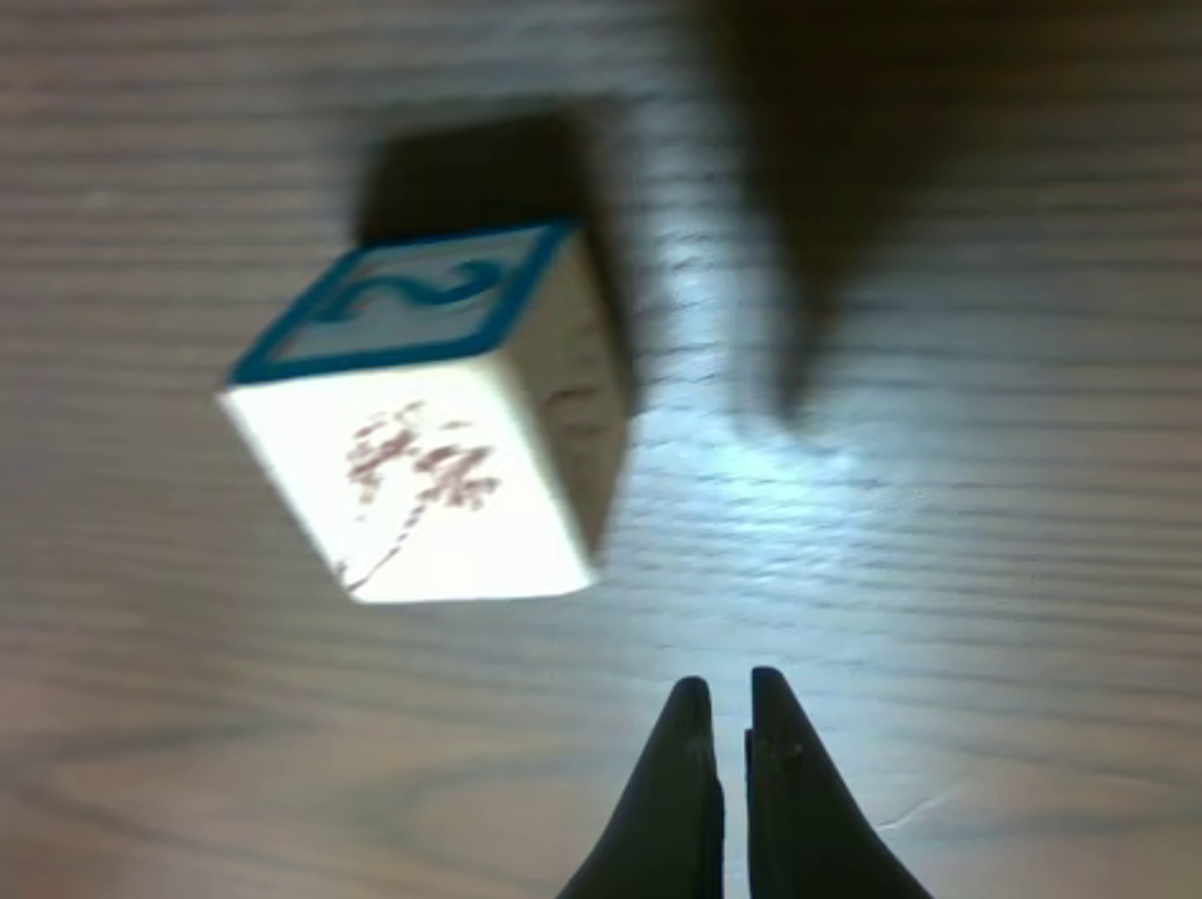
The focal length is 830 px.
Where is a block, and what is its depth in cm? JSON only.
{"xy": [423, 394], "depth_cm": 7.1}
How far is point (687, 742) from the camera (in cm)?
7.6
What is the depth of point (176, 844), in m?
0.217
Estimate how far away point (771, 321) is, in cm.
9.9
